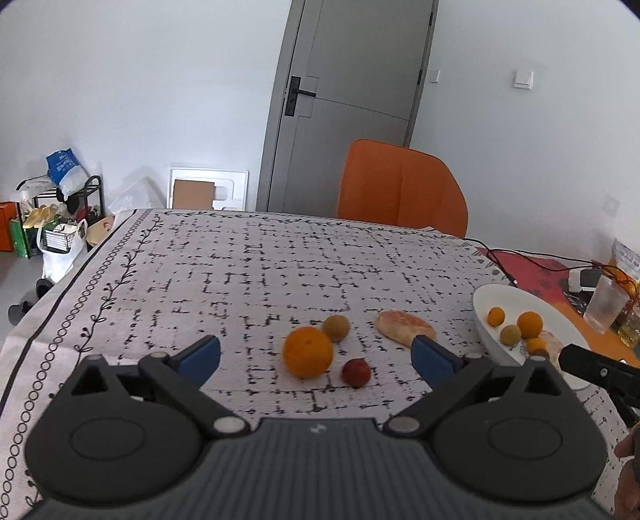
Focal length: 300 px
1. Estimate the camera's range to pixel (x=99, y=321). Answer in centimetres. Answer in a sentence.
From where the picture was taken, pixel (x=99, y=321) is about 22.6 centimetres away.
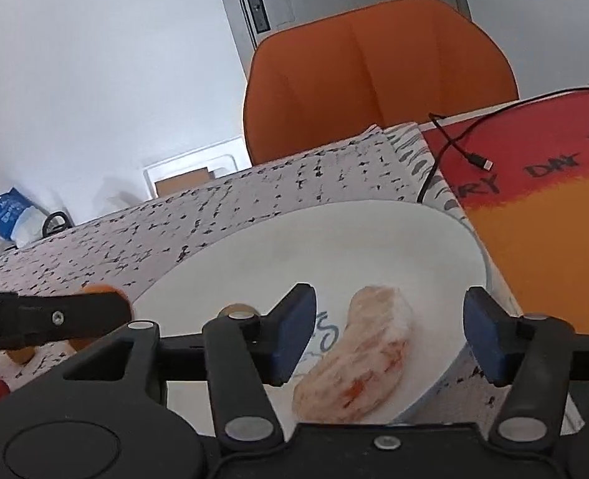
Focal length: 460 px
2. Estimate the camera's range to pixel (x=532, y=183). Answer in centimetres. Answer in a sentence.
From where the picture was taken, pixel (x=532, y=183) is about 32.9 centimetres away.
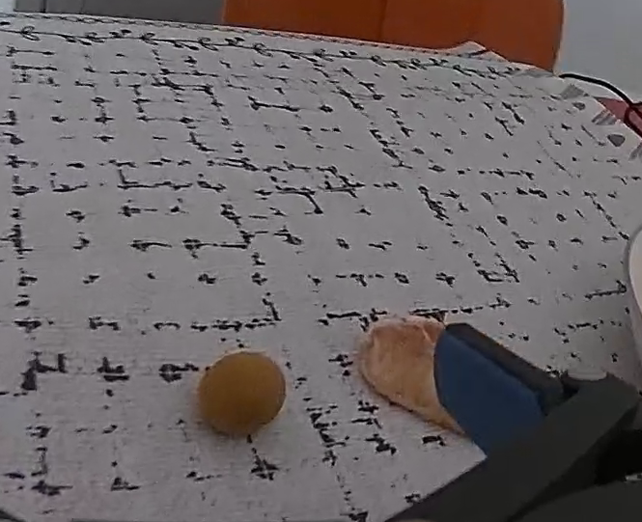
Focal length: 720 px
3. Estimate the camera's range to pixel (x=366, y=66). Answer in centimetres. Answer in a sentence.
From where the picture was taken, pixel (x=366, y=66) is about 49.3 centimetres away.
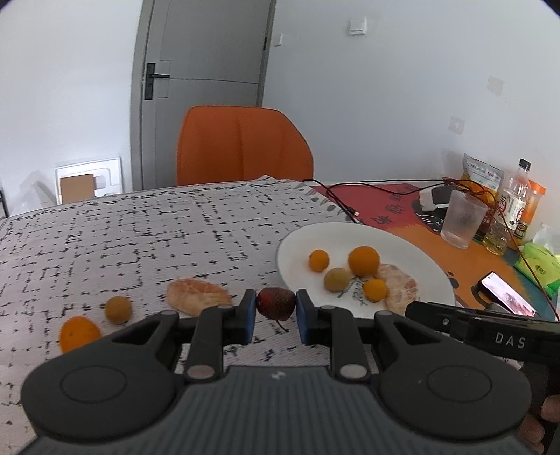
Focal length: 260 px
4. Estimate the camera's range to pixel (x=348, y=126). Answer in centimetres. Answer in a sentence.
From where the picture was taken, pixel (x=348, y=126) is about 105.8 centimetres away.
